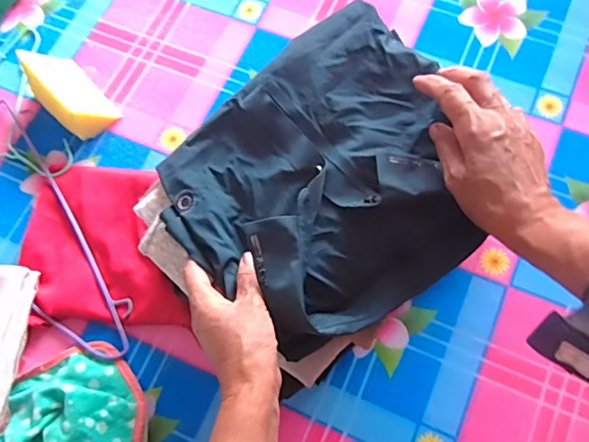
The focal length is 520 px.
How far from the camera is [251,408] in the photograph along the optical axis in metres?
0.367

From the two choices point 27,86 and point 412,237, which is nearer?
point 412,237

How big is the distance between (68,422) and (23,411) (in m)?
0.074

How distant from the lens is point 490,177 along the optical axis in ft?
1.224

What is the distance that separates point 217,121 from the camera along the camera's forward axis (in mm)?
501

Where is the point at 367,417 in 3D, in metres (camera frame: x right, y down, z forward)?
(0.087, 0.234, 0.612)

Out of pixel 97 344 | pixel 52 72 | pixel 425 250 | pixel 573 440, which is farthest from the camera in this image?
pixel 52 72

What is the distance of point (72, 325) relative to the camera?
0.664 metres

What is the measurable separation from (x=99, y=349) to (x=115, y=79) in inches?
15.94

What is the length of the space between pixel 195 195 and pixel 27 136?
0.415m

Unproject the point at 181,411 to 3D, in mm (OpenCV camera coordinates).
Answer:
(-138, 234, 634)

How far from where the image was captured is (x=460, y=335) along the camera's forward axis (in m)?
0.635

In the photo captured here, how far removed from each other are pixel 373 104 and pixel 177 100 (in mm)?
394

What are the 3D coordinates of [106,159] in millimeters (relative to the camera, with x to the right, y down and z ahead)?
(-269, -87, 750)

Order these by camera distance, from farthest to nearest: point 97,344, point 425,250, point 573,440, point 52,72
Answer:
point 52,72
point 97,344
point 573,440
point 425,250

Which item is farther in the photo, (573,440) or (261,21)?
(261,21)

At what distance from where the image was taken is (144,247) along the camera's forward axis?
0.496 m

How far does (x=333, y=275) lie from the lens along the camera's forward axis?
447mm

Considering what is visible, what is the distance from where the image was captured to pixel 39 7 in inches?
33.63

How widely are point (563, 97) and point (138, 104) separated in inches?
24.25

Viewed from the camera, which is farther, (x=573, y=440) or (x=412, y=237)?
(x=573, y=440)

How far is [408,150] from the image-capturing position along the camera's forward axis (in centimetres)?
46.3

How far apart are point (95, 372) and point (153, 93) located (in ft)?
1.336
